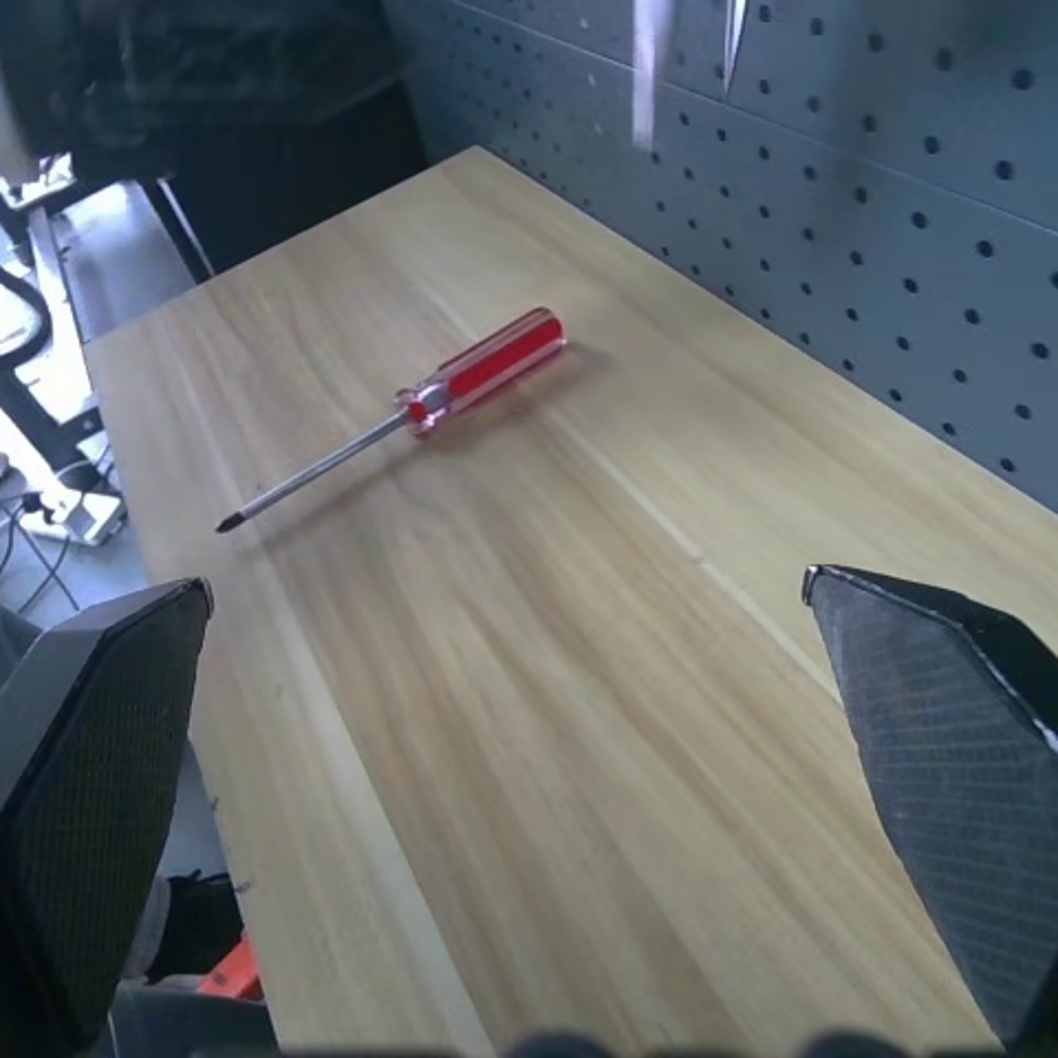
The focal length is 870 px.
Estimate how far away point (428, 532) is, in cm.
36.0
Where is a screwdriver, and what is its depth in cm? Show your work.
Position in the image: (474, 371)
Opposite edges: (219, 531), (561, 321)
Size in the image = √((561 - 219)² + (531 - 321)²) = 401 px
True size ≈ 18.2 cm
Distance from the camera = focal length × true size / size in the image = 870 × 18.2 / 401 = 39.5 cm
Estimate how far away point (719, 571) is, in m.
0.30
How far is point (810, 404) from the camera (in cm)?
34.2
